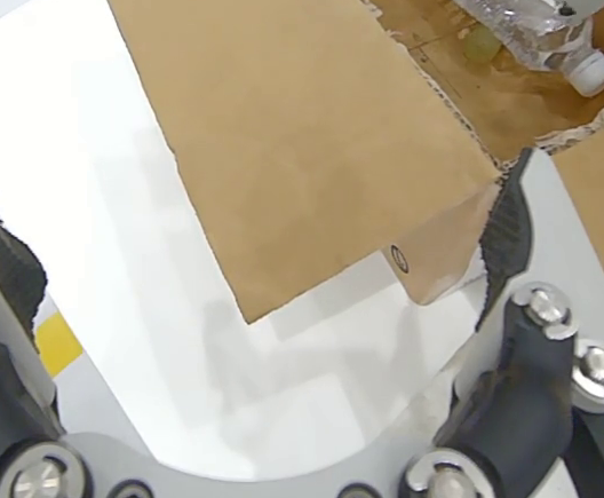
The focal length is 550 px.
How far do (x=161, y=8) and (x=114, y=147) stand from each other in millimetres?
148

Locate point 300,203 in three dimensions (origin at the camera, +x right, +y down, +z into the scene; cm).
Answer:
(-0.1, -1.9, 23.2)

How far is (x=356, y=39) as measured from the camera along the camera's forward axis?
0.798ft

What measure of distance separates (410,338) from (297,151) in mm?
158

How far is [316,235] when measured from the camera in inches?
8.98

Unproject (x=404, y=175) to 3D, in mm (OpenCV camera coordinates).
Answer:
(41, -29, 224)

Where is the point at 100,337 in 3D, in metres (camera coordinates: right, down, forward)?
(-0.125, 0.055, 0.347)

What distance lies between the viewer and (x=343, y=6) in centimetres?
24.9

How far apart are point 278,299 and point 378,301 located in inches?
5.53

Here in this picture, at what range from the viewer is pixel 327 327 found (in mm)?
351

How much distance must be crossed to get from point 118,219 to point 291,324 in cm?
13.8

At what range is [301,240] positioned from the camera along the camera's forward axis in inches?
9.02

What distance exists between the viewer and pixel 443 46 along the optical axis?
1.443ft

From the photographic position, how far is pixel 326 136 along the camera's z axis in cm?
23.6

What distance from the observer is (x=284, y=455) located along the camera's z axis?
12.76 inches

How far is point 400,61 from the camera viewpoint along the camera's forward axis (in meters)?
0.236

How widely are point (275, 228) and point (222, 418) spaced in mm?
146

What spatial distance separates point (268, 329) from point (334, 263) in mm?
137

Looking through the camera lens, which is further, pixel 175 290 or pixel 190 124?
pixel 175 290
